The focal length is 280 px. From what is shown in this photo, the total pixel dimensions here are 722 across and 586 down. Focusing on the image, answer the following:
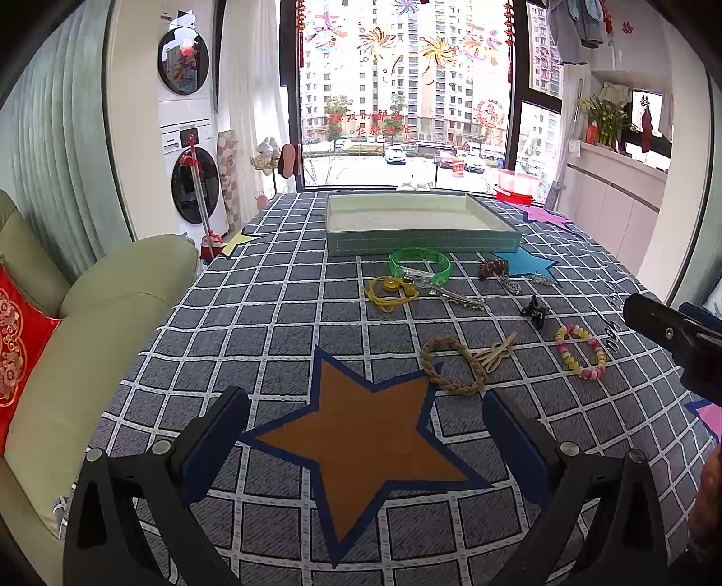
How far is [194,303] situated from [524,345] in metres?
0.358

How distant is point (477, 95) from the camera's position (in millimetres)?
1574

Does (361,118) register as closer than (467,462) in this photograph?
No

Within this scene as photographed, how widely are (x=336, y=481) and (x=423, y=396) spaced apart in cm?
8.7

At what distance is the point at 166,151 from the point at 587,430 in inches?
69.24

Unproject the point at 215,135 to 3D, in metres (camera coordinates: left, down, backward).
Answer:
(1.012, -1.176, -1.427)

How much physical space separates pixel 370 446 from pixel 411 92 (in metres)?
2.305

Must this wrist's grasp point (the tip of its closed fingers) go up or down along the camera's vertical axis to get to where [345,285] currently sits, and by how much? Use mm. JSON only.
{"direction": "up", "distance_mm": 60}

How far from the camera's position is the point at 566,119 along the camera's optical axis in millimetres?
1378

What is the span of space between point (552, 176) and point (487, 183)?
25.18 inches

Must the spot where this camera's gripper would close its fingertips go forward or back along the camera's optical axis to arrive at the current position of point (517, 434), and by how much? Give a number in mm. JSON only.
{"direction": "back", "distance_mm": 58}

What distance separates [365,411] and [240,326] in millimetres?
150

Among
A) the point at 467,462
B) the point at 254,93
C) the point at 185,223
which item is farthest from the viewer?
the point at 254,93

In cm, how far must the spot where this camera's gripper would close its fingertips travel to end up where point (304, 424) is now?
7.3

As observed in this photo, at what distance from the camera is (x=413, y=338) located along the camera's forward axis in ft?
0.785

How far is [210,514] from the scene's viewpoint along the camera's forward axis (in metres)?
0.115

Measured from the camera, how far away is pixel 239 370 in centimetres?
21.0

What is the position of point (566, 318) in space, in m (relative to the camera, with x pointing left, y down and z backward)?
(-0.231, 0.012, -0.257)

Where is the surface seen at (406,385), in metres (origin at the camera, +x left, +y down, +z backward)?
(-0.032, 0.057, -0.200)

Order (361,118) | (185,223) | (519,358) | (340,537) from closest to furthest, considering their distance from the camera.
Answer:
(340,537), (519,358), (185,223), (361,118)

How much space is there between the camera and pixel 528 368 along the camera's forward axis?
0.680 feet

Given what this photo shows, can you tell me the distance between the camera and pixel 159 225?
2.761 feet

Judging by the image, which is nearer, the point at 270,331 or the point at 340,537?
the point at 340,537

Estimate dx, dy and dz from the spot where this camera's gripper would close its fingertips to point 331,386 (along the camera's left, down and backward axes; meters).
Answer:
(0.024, 0.023, -0.071)

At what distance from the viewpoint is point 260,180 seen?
184.5 cm

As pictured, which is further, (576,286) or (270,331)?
(576,286)

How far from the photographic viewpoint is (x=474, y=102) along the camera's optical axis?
5.300ft
